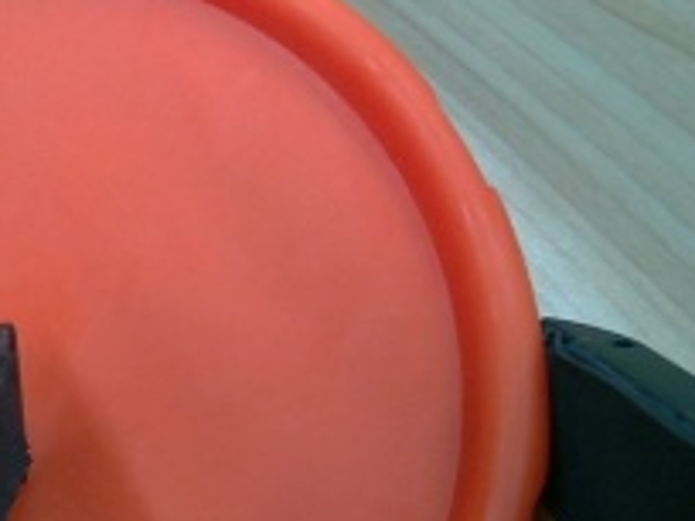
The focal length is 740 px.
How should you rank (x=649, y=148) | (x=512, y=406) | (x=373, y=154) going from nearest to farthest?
(x=512, y=406) < (x=373, y=154) < (x=649, y=148)

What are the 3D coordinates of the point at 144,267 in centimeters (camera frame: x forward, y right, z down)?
(10.0, -2.8, 0.1)

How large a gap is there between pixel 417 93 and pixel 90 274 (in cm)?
5.3

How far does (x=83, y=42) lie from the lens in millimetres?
125

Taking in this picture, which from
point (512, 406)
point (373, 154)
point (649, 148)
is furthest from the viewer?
point (649, 148)

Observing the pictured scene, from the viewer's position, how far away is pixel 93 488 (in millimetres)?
85

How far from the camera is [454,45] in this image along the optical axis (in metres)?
0.148

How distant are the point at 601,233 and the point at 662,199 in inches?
0.51

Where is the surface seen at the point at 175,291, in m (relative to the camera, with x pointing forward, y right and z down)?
(0.098, -0.023, 0.004)

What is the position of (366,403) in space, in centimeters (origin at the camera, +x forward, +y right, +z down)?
(9.3, 0.2, 1.8)

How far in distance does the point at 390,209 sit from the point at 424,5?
64 millimetres

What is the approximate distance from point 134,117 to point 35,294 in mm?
35

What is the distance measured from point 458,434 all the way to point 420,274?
22mm

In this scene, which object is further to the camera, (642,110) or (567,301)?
(642,110)

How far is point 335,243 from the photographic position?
0.103m

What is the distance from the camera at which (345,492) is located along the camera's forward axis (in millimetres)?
87

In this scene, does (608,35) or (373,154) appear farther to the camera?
(608,35)

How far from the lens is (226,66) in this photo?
0.405 feet

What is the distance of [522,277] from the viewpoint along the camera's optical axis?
0.098 m

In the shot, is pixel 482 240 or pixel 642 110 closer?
pixel 482 240

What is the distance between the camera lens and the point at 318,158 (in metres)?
0.112

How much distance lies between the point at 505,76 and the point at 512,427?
0.254ft

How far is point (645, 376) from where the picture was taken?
0.269 ft
